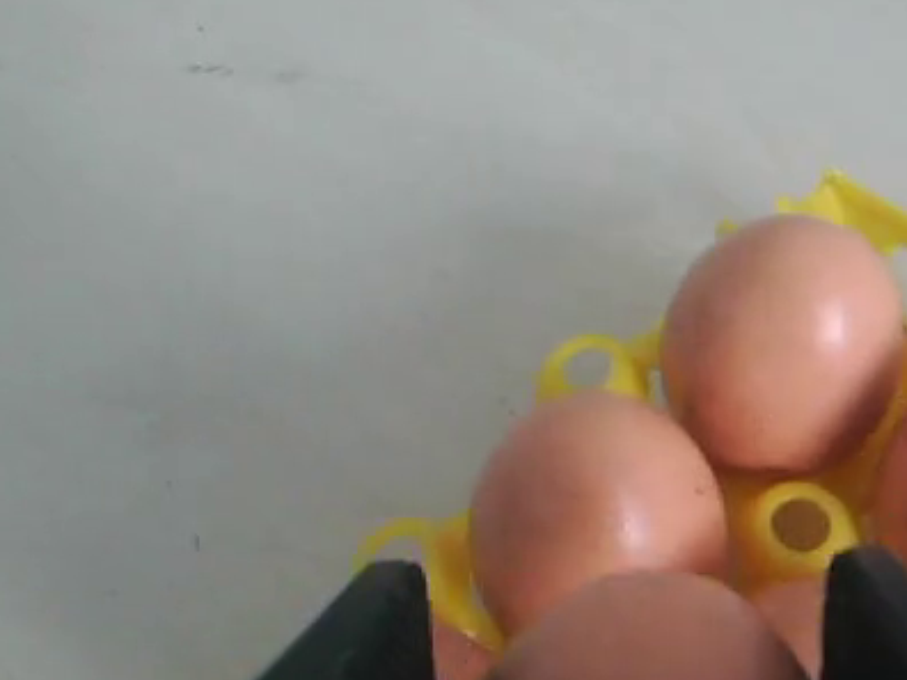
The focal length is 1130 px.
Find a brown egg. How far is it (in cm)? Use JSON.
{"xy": [784, 323], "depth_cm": 17.9}
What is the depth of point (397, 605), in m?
0.10
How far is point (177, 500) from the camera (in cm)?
25.8
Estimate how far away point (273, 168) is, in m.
0.31
